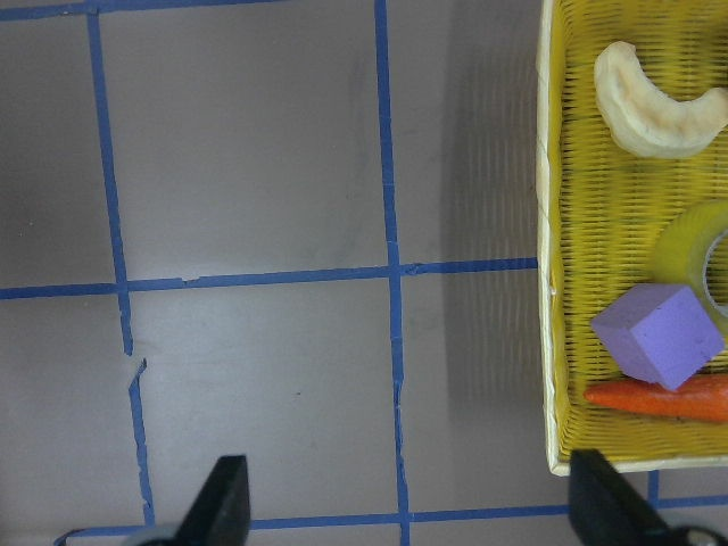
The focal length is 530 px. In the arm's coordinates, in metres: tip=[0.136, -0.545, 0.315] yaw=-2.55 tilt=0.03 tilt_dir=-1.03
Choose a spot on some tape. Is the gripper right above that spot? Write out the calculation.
Tape: pixel (686, 245)
Spot straight below the gripper: (382, 312)
Gap right in the picture ≈ 0.244 m
Gap up in the picture ≈ 0.055 m
Picture right, in the arm's axes = (cos(yaw), sin(yaw)) = (cos(-2.55), sin(-2.55)) = (-0.830, -0.558)
Picture up, in the arm's axes = (-sin(yaw), cos(yaw)) = (0.558, -0.830)
Move = gap right × picture right + gap up × picture up = 0.244 × (-0.830, -0.558) + 0.055 × (0.558, -0.830) = (-0.172, -0.182) m
Target = tip + move = (0.136, -0.545) + (-0.172, -0.182) = (-0.036, -0.727) m
Distance to move = √((-0.172)² + (-0.182)²) = 0.250 m
Lined up (within 0.02 m)? 0.250 ≥ 0.02, so no
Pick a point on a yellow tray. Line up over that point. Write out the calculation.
Yellow tray: pixel (607, 201)
Spot straight below the gripper: (382, 312)
Gap right in the picture ≈ 0.196 m
Gap up in the picture ≈ 0.092 m
Picture right, in the arm's axes = (cos(yaw), sin(yaw)) = (cos(-2.55), sin(-2.55)) = (-0.830, -0.558)
Picture up, in the arm's axes = (-sin(yaw), cos(yaw)) = (0.558, -0.830)
Move = gap right × picture right + gap up × picture up = 0.196 × (-0.830, -0.558) + 0.092 × (0.558, -0.830) = (-0.111, -0.186) m
Target = tip + move = (0.136, -0.545) + (-0.111, -0.186) = (0.025, -0.731) m
Distance to move = √((-0.111)² + (-0.186)²) = 0.217 m
Lined up already (within 0.02 m)? 0.217 ≥ 0.02, so no
